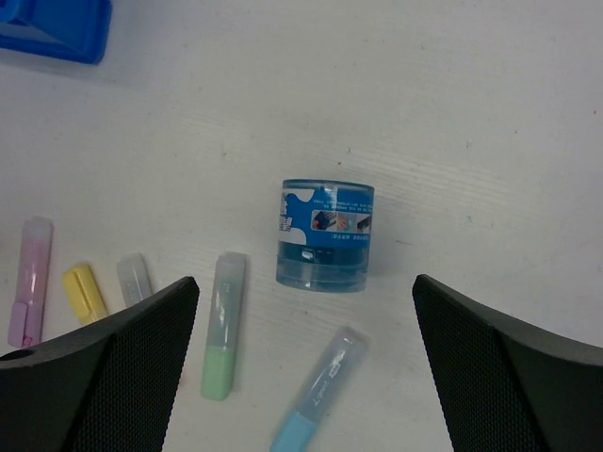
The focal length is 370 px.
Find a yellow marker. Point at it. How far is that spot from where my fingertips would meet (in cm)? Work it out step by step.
Where the fingertips would meet: at (305, 276), depth ≈ 14.9 cm
Yellow marker: at (80, 286), depth ≈ 31.8 cm
Forward = object depth - fingertip depth = 31.8 - 14.9 = 16.9 cm
Right of the fingertips ≈ -19.7 cm
Down from the fingertips ≈ 3.0 cm
Total distance = sqrt(forward^2 + right^2 + down^2) = sqrt(16.9^2 + (-19.7)^2 + 3.0^2) = 26.1 cm
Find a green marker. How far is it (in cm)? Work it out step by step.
Pixel: (229, 280)
Opposite edges: (215, 399), (231, 252)
Size in the image = sqrt((231 - 215)^2 + (399 - 252)^2) = 148 px
Actual size ≈ 12.0 cm
Distance from the camera = focal length * actual size / size in the image = 370 * 12.0 / 148 = 30.0 cm
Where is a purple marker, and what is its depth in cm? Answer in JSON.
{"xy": [36, 237], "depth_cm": 32.8}
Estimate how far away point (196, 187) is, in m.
0.310
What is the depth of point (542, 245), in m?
0.268
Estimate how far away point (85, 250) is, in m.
0.330
